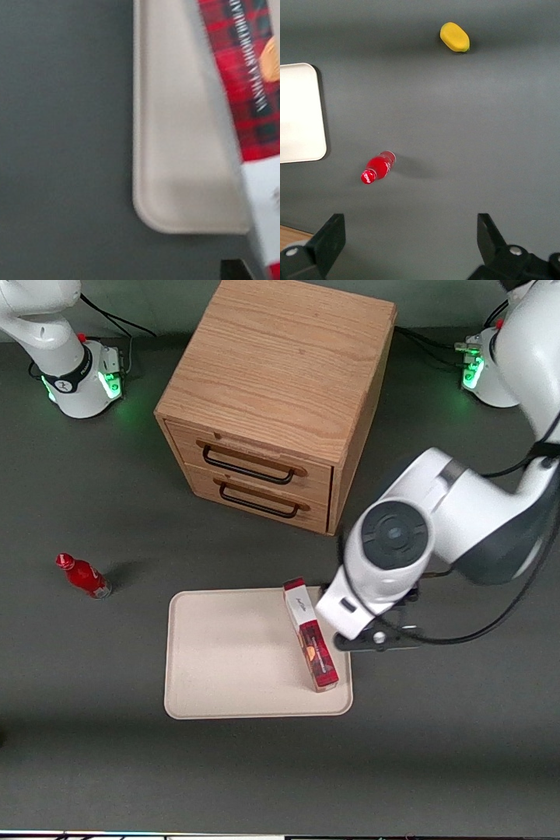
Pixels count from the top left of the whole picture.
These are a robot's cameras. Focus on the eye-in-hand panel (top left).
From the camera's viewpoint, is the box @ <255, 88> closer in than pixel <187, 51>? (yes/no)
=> yes
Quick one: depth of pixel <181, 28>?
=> About 363 mm.
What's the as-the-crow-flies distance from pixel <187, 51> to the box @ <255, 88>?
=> It's about 82 mm.
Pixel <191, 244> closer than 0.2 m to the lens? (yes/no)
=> no
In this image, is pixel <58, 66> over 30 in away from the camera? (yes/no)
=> no
